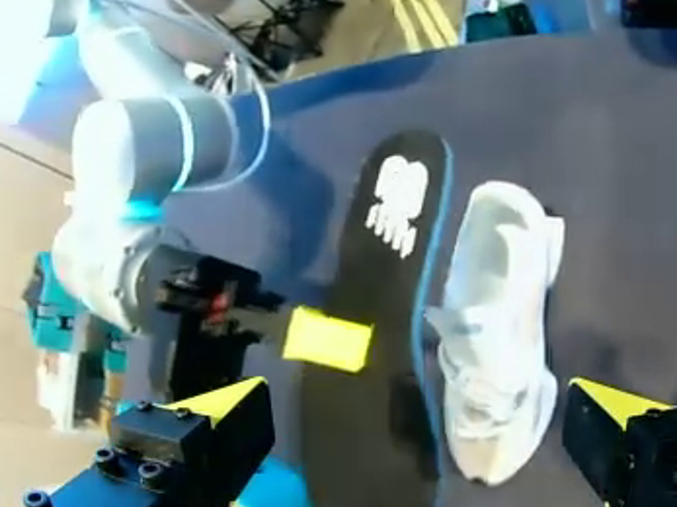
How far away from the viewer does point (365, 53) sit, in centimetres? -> That's 184.0cm.
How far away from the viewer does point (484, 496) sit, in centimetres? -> That's 36.6cm.
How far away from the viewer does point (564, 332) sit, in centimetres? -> That's 36.5cm.
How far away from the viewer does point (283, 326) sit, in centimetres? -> That's 22.3cm.
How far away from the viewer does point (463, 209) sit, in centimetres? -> That's 47.3cm.
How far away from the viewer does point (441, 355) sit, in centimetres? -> That's 33.8cm.
